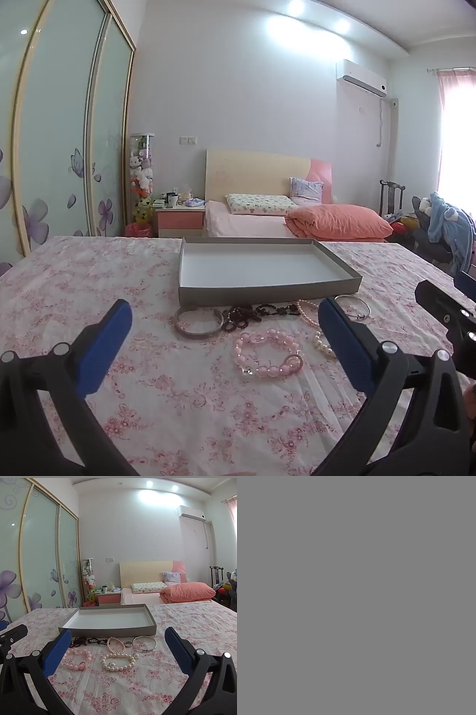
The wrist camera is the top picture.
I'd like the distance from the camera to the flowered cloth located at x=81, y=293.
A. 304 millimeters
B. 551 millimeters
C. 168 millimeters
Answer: A
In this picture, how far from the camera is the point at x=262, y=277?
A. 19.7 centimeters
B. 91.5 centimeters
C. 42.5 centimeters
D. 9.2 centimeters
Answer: C
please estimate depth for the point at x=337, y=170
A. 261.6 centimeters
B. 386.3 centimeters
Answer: A
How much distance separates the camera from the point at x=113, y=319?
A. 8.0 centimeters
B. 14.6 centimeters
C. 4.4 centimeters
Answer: A
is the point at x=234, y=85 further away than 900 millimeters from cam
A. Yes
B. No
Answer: A
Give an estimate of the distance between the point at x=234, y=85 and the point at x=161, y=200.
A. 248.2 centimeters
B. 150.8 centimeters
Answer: B
